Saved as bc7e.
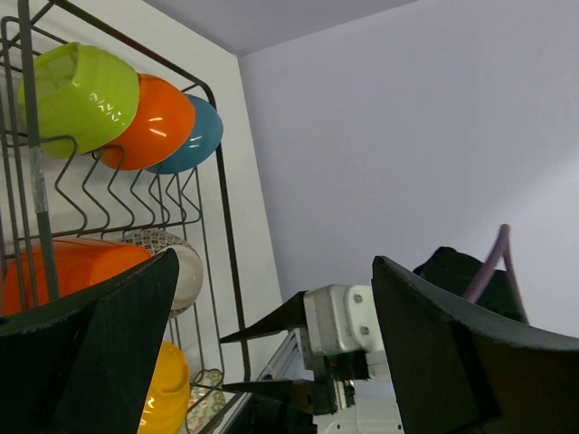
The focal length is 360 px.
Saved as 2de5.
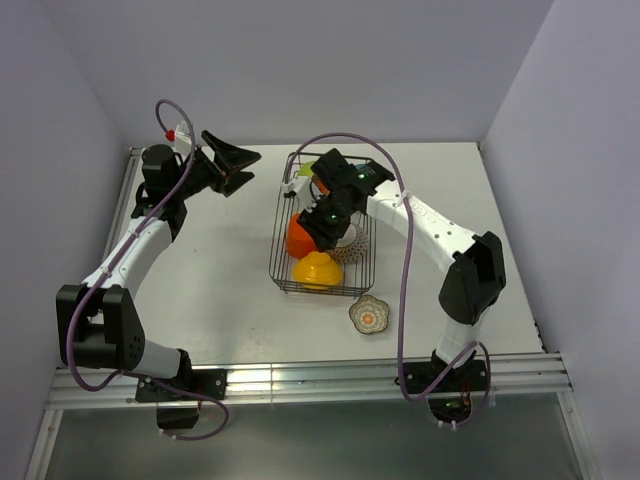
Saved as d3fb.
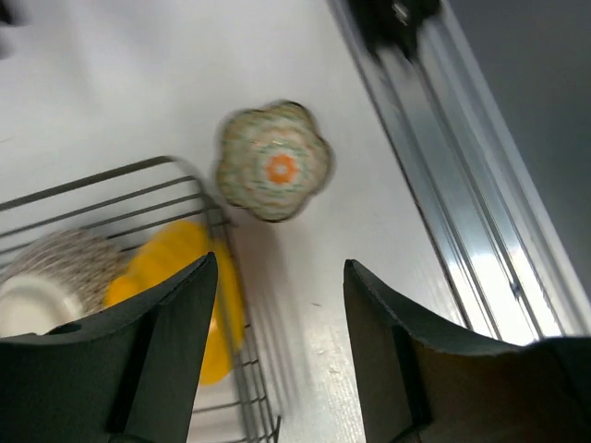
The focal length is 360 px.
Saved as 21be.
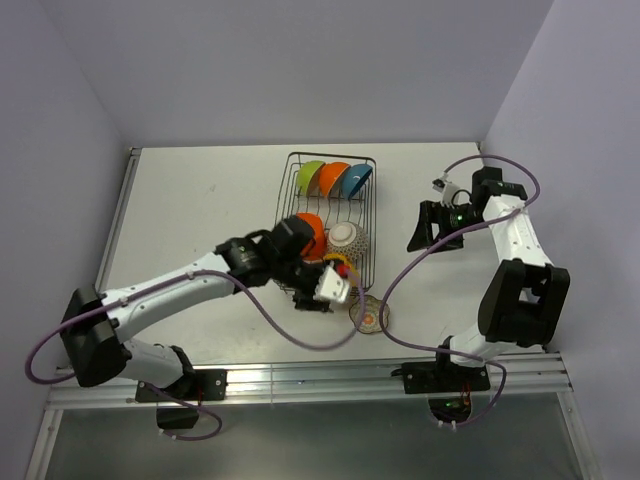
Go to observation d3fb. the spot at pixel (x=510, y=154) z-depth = 29.8 centimeters
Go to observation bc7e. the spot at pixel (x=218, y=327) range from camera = 61.8 centimeters
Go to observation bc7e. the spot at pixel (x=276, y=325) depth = 30.5 centimeters
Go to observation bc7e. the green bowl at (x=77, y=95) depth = 28.3 centimeters
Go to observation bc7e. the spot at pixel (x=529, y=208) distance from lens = 72.7 centimeters
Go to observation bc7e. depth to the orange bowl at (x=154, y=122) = 34.5 centimeters
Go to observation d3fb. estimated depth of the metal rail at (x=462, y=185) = 30.4 centimeters
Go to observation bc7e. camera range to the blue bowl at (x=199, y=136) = 41.0 centimeters
